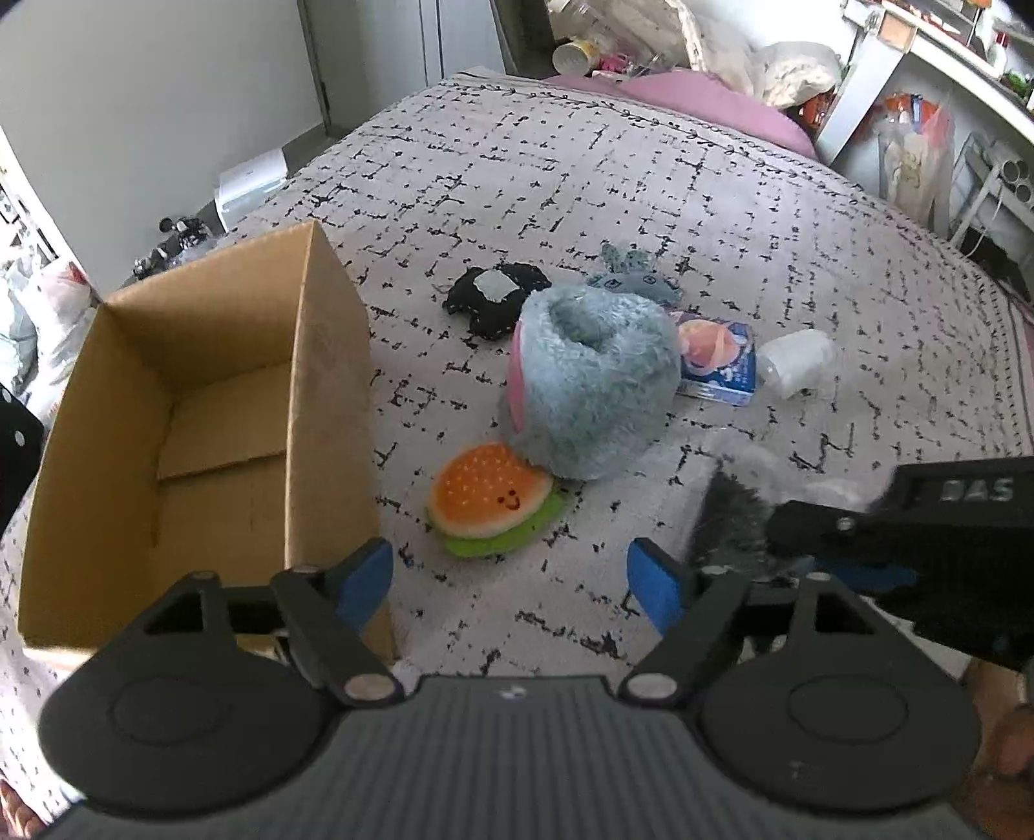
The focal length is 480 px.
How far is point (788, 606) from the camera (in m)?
0.078
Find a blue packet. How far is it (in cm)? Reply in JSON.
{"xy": [718, 362], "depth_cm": 23.7}
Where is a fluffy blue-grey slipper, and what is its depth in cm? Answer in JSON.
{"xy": [592, 382], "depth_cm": 18.5}
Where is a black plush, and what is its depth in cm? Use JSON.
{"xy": [495, 298], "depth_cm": 27.6}
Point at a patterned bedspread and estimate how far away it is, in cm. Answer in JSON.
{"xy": [582, 175], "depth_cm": 36.1}
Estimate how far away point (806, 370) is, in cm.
21.7
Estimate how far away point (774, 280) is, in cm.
30.0
